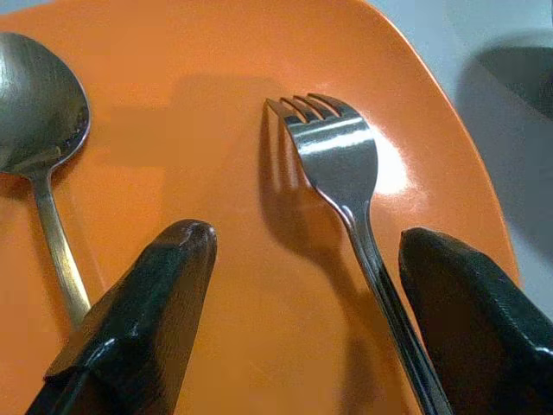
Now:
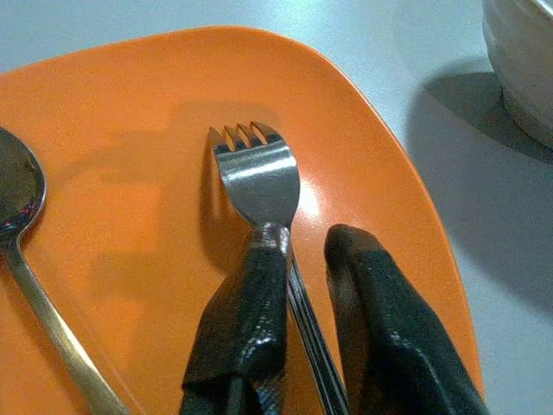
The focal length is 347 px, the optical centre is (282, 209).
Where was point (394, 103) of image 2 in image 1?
[442, 70]
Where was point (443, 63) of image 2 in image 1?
[497, 33]
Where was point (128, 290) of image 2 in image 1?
hidden
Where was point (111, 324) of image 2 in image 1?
hidden
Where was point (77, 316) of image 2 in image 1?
[95, 261]
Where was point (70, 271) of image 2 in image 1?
[90, 214]
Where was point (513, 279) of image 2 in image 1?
out of view
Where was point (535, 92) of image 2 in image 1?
out of view
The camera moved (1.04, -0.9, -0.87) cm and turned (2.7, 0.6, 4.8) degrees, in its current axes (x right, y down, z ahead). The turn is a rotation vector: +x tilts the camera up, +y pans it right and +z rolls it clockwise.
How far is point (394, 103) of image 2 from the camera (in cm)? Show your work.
Match in image 1: (442, 70)
Lens distortion: small
Corrected for the turn = (442, 70) rotated by (-2.7, -0.6, -4.8) degrees = (424, 77)
Parallax in x = 424 - 394 = 30 px
Pixels from centre = 424 - 282 = 142 px
Depth = (focal length * move right - pixels from centre * move ahead) / parallax = (347 * 1.04 - 142 * (-0.87)) / 30 = (360.88 - (-123.54)) / 30 = 484.42 / 30 = 16.1 cm
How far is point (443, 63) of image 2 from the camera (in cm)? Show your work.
Match in image 1: (497, 33)
Lens distortion: small
Corrected for the turn = (497, 33) rotated by (-2.7, -0.6, -4.8) degrees = (473, 38)
Parallax in x = 473 - 443 = 30 px
Pixels from centre = 473 - 282 = 191 px
Depth = (focal length * move right - pixels from centre * move ahead) / parallax = (347 * 1.04 - 191 * (-0.87)) / 30 = (360.88 - (-166.17)) / 30 = 527.05 / 30 = 17.6 cm
